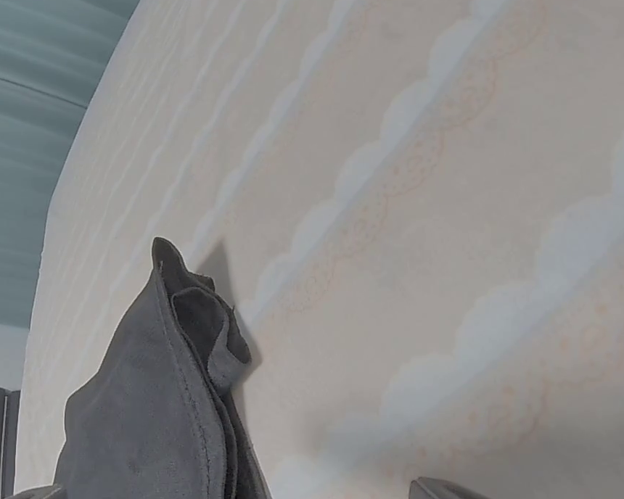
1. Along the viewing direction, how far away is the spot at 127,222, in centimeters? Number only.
33.9
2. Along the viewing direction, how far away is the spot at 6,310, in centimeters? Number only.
181.3
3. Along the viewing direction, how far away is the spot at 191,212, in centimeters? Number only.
23.7
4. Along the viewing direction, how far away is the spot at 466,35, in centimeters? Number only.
12.5
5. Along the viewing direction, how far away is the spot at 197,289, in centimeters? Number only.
17.4
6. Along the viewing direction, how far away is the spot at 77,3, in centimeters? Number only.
111.8
